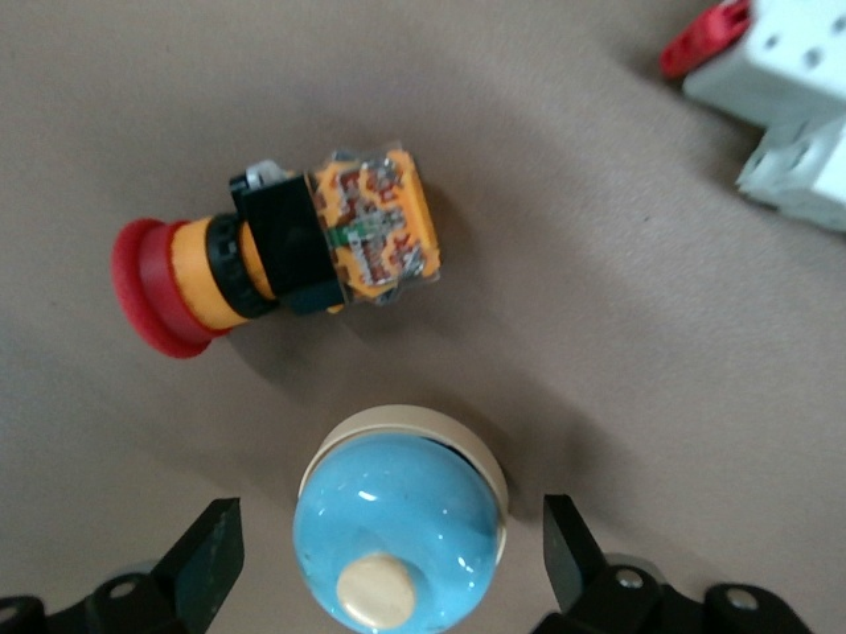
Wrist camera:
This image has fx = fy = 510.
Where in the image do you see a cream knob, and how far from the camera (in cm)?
377,591, 13cm
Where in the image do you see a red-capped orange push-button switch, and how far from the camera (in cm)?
265,266, 12cm
